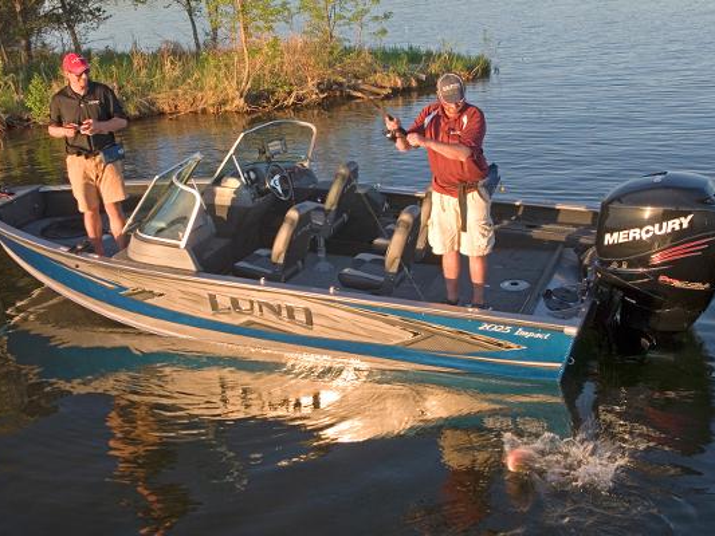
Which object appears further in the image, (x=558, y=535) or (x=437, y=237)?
(x=437, y=237)

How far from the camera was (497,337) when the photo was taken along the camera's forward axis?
227 inches

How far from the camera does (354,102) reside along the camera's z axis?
1886 cm

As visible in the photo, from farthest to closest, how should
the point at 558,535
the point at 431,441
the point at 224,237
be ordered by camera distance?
1. the point at 224,237
2. the point at 431,441
3. the point at 558,535

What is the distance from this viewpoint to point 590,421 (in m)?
5.64

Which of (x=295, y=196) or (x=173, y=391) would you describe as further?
(x=295, y=196)

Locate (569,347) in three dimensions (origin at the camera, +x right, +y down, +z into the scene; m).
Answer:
(1.49, 0.56, 5.61)

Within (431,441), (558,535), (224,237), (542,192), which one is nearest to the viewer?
(558,535)

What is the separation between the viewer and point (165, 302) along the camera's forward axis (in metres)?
6.76

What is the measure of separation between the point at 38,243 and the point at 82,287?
554 millimetres

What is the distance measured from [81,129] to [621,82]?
13.6m

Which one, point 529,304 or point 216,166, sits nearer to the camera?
point 529,304

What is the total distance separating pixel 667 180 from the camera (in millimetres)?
5684

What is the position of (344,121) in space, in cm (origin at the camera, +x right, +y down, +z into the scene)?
(-29, -312, 1694)

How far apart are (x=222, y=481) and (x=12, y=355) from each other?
2.96 m

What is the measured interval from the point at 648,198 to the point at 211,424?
11.6ft

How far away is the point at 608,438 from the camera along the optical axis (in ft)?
17.7

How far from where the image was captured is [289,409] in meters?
6.03

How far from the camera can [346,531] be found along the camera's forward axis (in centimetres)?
465

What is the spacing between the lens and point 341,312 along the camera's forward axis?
20.1 feet

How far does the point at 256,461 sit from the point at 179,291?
1.83 meters

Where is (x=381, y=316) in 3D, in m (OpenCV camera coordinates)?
(0.18, 0.37, 6.02)

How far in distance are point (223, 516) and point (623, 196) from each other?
11.6ft
